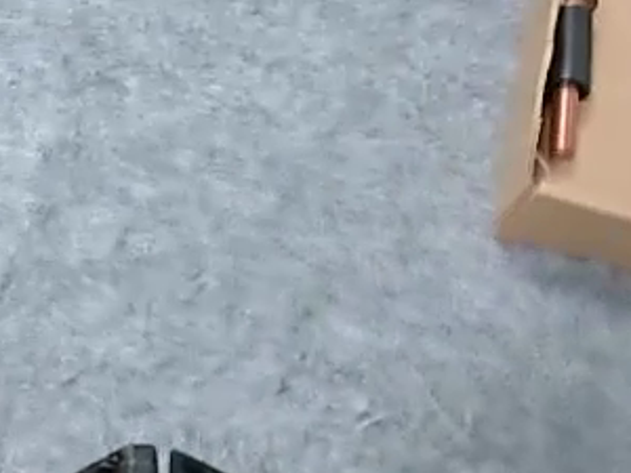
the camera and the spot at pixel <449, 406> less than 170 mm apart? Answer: no
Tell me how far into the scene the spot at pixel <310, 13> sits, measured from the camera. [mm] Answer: 379 mm
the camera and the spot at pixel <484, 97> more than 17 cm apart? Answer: yes
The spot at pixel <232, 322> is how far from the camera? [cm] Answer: 32.8 cm
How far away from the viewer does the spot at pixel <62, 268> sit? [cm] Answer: 32.6 cm
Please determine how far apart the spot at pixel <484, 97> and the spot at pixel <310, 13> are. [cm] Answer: 7.4 cm
